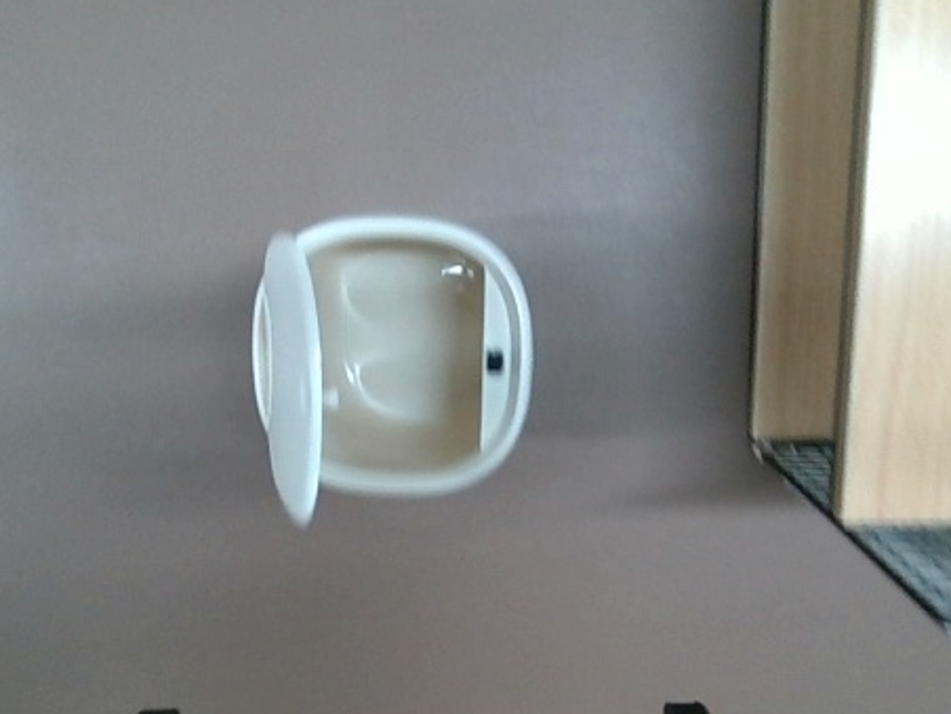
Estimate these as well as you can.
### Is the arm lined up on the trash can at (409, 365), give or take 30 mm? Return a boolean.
False

